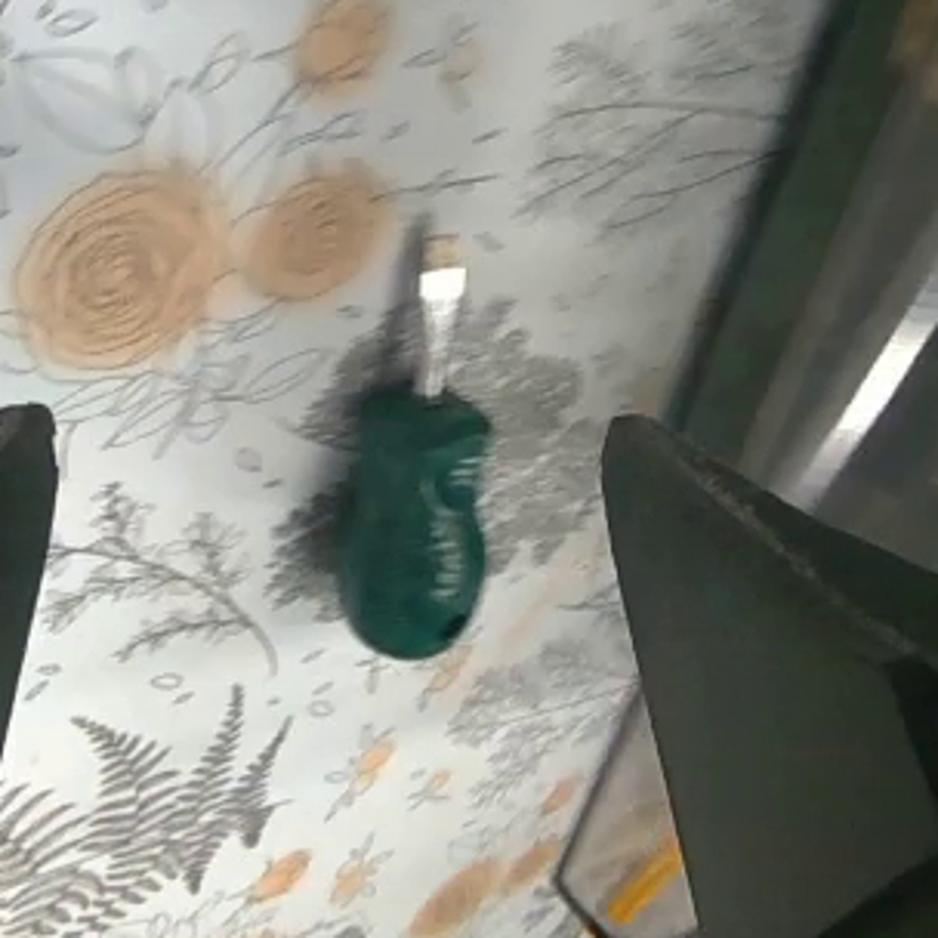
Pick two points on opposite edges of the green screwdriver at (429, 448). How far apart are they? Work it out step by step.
Physical size ≈ 2.7 cm
Edge pixels: (359, 447), (485, 450)
Apparent size = √((485 − 359)² + (450 − 447)²) = 126 px
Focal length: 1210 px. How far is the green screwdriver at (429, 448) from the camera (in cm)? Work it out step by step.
Depth = focal length × physical size ÷ apparent size = 1210 × 2.7 ÷ 126 = 25.9 cm
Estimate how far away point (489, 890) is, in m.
0.45
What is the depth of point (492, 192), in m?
0.26
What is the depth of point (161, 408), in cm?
22.9
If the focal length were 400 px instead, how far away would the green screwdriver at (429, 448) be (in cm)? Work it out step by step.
Depth = focal length × physical size ÷ apparent size = 400 × 2.7 ÷ 126 = 8.6 cm
